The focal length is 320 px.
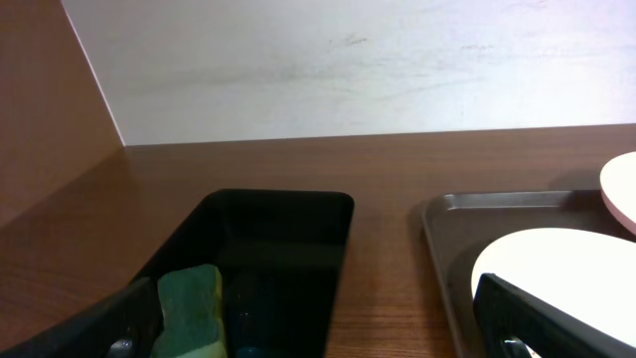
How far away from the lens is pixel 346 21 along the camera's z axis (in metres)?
0.525

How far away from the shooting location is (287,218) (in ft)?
1.290

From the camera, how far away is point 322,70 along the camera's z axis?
571 millimetres

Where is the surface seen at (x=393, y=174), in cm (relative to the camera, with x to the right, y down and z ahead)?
(11.0, -0.8, 48.2)

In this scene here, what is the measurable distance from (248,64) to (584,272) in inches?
21.89

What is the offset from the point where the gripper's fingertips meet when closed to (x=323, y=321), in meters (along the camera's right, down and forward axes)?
(0.005, 0.090, 0.186)

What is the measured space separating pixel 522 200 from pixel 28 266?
60.5 centimetres

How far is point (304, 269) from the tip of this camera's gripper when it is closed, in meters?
0.251

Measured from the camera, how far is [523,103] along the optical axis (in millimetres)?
552

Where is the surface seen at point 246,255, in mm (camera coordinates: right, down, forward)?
(-82, 85, 368)

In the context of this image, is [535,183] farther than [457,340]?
Yes

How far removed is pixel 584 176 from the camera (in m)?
0.426

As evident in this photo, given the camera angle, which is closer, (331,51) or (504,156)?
(504,156)

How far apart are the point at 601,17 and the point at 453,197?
0.373 meters

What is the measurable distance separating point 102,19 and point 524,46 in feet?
2.382

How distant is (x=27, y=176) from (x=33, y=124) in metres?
0.085

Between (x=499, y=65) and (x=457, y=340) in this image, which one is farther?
(x=499, y=65)

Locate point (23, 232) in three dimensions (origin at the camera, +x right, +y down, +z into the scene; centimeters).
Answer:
(-42.3, 7.4, 45.7)

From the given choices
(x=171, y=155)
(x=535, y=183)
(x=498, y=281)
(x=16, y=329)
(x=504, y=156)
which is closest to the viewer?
(x=498, y=281)

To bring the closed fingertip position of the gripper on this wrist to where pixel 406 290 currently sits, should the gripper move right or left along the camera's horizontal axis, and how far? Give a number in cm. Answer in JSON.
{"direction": "right", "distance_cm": 8.3}

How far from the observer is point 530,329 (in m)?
0.072

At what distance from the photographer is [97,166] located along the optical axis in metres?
0.627

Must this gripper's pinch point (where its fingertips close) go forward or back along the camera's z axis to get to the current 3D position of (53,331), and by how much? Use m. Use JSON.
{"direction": "back", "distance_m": 0.031}

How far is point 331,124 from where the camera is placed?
62.2 cm

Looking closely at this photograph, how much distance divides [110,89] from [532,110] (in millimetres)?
801

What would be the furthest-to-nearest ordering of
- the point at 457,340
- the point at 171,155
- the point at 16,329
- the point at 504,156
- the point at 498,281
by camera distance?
1. the point at 171,155
2. the point at 504,156
3. the point at 16,329
4. the point at 457,340
5. the point at 498,281

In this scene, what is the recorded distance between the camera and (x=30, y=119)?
1.705 feet
